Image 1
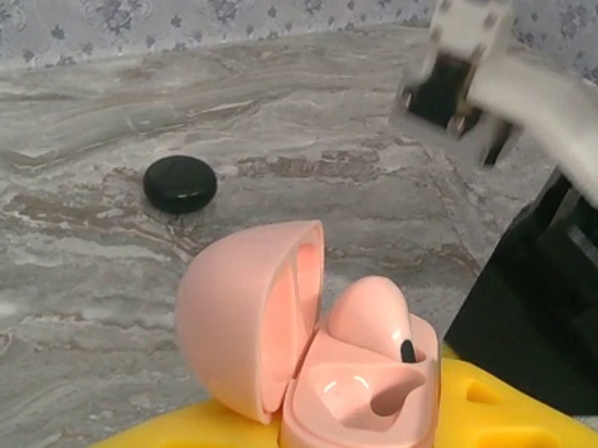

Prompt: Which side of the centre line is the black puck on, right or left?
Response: Left.

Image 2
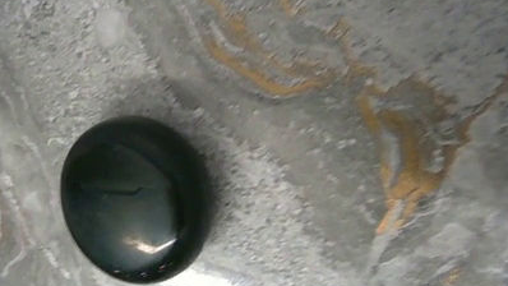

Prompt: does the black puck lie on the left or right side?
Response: Left.

